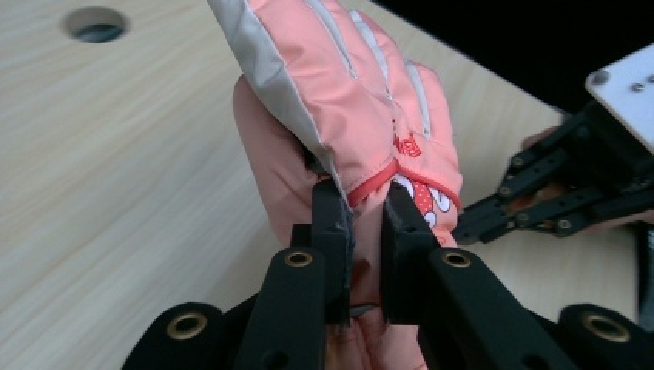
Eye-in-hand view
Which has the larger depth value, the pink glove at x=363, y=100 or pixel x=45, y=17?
pixel x=45, y=17
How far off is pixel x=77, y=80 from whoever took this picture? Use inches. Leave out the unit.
10.2
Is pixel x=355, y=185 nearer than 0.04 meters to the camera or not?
no
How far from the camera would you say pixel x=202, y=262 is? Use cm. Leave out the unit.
21.4
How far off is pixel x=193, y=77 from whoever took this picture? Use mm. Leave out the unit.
288
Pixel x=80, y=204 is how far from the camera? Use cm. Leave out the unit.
21.4
